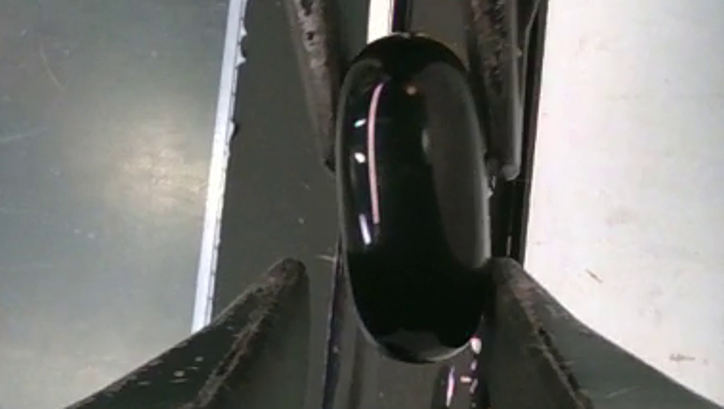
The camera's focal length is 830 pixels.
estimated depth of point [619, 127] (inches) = 11.3
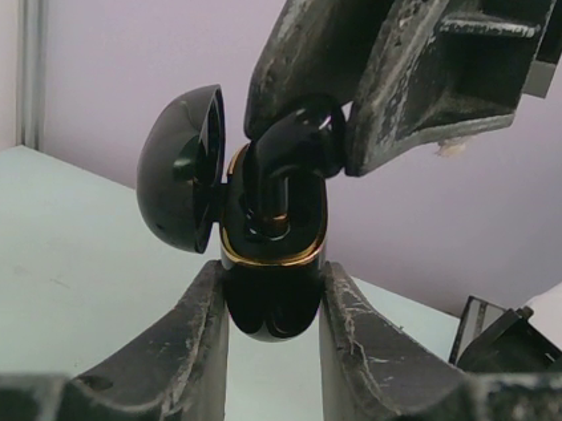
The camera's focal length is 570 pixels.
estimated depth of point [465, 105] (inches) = 5.4
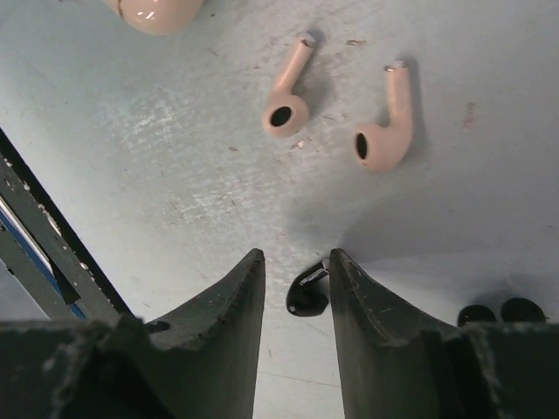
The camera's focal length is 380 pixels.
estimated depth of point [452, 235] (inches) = 4.7
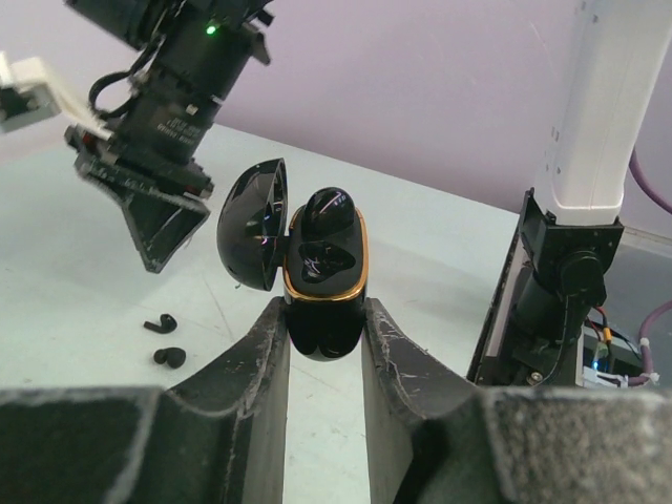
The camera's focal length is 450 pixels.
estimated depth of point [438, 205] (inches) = 26.9
